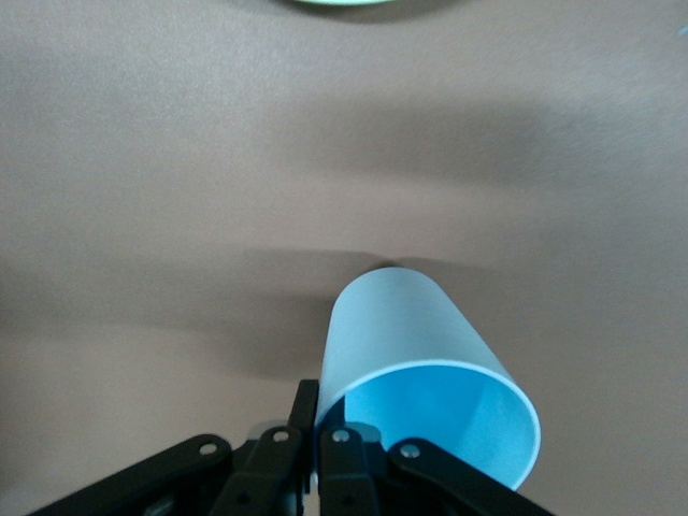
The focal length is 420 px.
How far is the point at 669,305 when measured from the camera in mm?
221

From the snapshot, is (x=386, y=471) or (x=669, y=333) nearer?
(x=386, y=471)

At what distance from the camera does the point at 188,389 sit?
0.809 ft

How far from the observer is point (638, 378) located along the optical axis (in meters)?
0.238

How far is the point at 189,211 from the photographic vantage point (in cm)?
20.6

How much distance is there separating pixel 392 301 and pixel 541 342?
11.2 cm

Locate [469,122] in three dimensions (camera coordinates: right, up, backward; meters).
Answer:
(0.055, 0.064, -0.189)

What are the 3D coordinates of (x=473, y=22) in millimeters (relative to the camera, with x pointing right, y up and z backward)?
(53, 101, -174)

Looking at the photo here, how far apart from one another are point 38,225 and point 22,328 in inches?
2.60

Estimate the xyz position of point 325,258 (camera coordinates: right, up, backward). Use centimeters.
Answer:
(-1.1, 0.2, -21.4)

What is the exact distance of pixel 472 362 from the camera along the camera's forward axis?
12.4cm

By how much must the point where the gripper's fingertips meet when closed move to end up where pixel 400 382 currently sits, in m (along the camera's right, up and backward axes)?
(0.037, 0.002, -0.046)

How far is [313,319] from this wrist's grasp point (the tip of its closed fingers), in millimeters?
71

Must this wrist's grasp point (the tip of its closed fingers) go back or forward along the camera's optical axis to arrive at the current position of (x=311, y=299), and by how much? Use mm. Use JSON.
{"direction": "forward", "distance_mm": 59}

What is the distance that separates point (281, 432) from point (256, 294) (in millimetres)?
112

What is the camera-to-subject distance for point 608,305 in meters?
0.221

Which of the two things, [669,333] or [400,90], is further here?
[669,333]

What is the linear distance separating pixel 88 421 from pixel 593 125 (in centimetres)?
32.5

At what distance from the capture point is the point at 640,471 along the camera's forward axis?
0.264m

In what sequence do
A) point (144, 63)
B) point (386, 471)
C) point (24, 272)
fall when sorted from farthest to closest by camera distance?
point (24, 272) → point (144, 63) → point (386, 471)

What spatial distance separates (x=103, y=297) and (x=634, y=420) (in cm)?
31.6

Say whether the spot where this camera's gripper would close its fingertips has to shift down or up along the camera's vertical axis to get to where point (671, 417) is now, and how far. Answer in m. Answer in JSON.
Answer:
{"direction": "down", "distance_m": 0.031}

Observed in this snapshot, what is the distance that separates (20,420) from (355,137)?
0.877 feet

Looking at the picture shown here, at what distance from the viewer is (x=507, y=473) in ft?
0.467

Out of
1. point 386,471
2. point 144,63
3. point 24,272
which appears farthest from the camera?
point 24,272

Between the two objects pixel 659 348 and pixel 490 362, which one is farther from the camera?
pixel 659 348

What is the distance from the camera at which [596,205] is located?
0.662 feet
